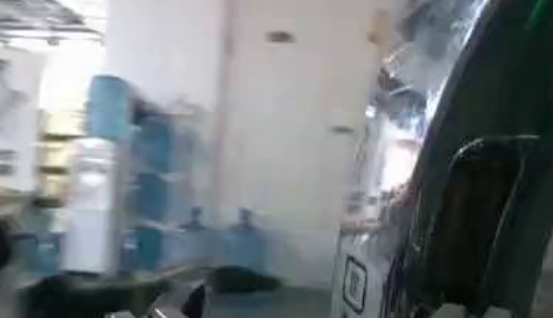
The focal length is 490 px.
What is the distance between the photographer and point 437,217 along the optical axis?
0.664ft

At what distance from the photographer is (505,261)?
199 millimetres

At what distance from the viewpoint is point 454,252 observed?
0.198 metres

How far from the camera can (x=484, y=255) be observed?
19.8 cm
